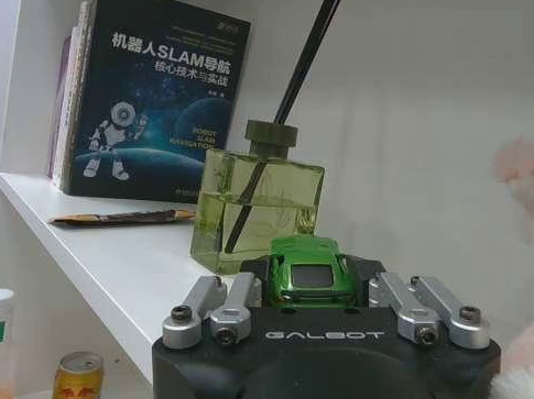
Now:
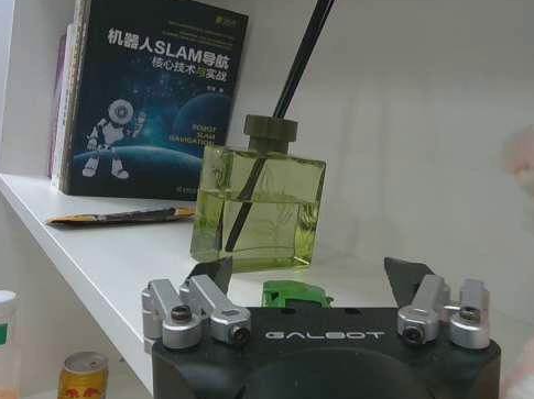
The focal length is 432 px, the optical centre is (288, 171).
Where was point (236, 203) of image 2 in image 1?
[236, 206]
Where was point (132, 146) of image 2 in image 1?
[133, 148]
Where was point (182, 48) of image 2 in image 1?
[184, 53]
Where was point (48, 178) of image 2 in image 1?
[49, 178]
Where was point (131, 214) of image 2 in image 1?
[131, 215]
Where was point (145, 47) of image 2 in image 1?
[149, 51]
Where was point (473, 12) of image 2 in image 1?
[470, 25]
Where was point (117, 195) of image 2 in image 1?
[117, 195]
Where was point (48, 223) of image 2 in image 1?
[51, 222]
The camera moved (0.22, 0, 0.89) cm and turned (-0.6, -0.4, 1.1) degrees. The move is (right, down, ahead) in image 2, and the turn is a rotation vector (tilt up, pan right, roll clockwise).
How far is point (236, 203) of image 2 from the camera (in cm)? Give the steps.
Same point in image 1: (236, 206)
Lens distortion: small
With the camera's turn undone = (236, 206) rotated by (0.6, 0.4, -1.1) degrees = (240, 202)
Shift in x = 240 − 236 = 4 px, too small to triangulate
Depth ≈ 31.1 cm
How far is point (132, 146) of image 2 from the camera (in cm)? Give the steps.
Same point in image 1: (133, 148)
Lens distortion: small
With the camera's turn undone = (133, 148) rotated by (0.6, 0.4, -1.1) degrees = (136, 146)
Shift in x = 136 − 132 = 4 px, too small to triangulate
Depth ≈ 54.0 cm
